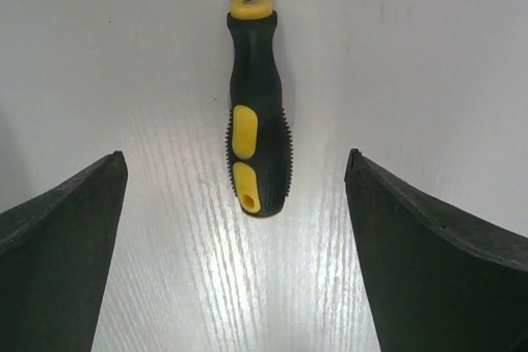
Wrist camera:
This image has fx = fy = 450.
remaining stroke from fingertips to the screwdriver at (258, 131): 32 millimeters.
